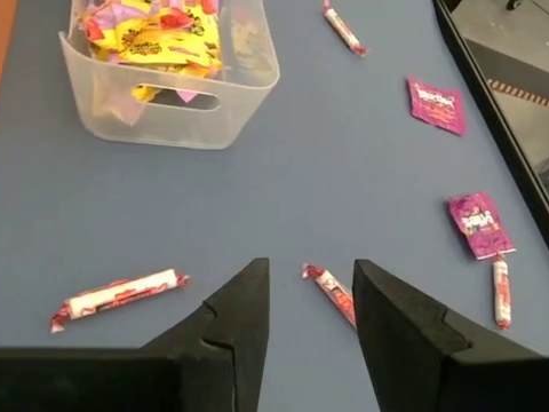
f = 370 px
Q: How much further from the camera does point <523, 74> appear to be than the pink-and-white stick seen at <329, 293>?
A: 258.1 cm.
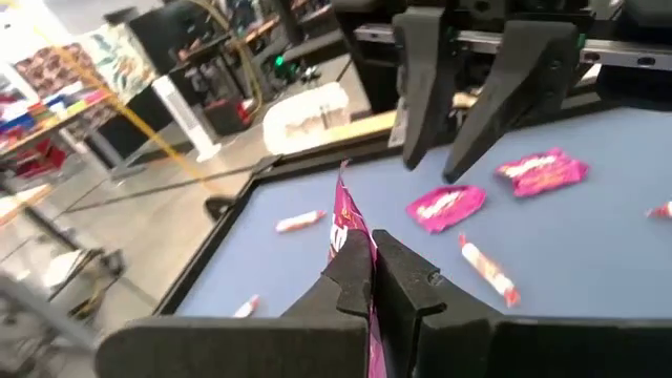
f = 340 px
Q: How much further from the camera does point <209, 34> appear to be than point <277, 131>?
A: 231.0 cm.
